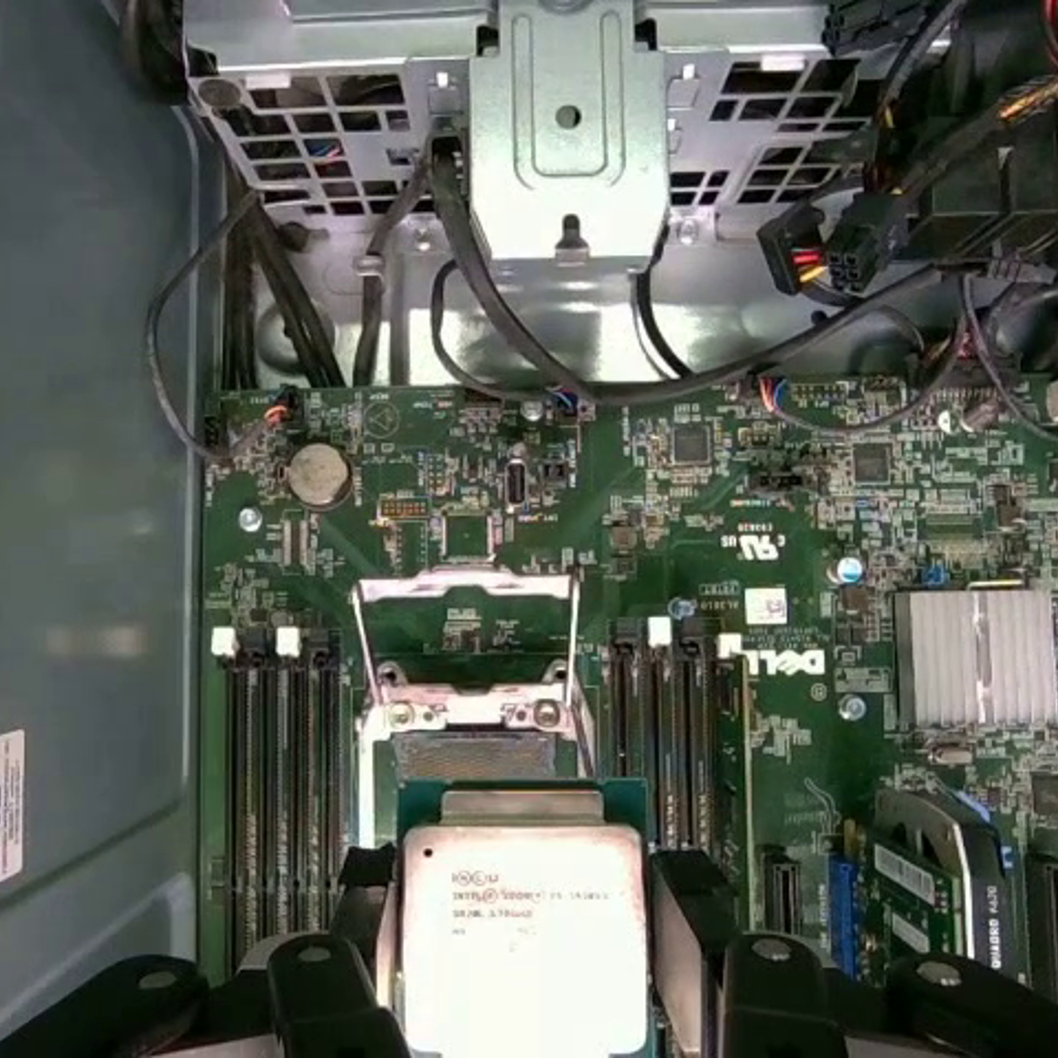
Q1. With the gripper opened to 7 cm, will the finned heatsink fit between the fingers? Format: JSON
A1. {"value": true}

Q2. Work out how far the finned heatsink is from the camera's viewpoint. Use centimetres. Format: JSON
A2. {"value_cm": 26.7}

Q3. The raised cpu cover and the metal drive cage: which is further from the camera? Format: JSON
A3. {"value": "raised cpu cover"}

